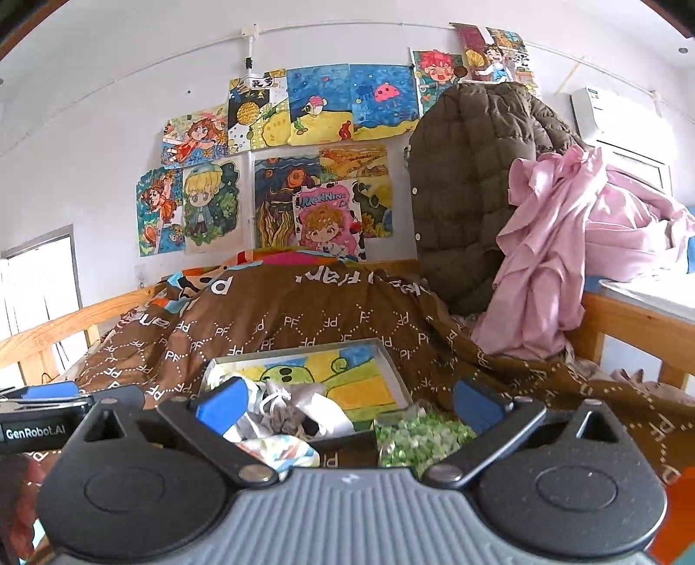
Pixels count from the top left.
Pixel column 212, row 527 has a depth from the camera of 4 cm.
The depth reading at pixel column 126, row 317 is 77 cm.
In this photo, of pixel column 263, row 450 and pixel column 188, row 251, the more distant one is pixel column 188, row 251.
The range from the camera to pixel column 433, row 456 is 33 cm.
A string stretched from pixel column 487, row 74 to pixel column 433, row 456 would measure 142 cm.
